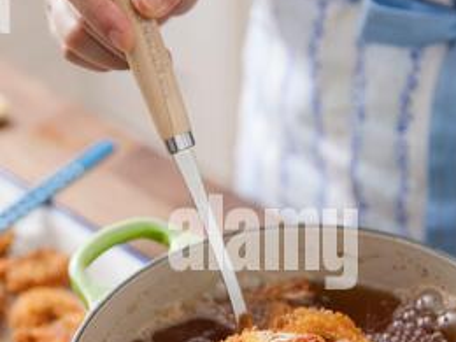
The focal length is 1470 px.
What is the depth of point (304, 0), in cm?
102.0
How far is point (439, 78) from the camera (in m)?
0.960
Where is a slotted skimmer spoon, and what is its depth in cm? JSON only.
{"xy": [185, 156], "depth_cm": 75.1}
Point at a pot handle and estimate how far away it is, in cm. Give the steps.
Location: (118, 239)
Opposite edges: (71, 277), (167, 225)
Span in pixels = √((167 - 71)² + (277 - 225)²) = 109 px
True span ≈ 6.0 cm
Distance from the camera = focal length × true span / span in pixels = 1470 × 6.0 / 109 = 80.9 cm
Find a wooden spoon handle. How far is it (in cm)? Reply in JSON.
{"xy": [144, 30], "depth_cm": 74.6}
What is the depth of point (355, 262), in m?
0.805
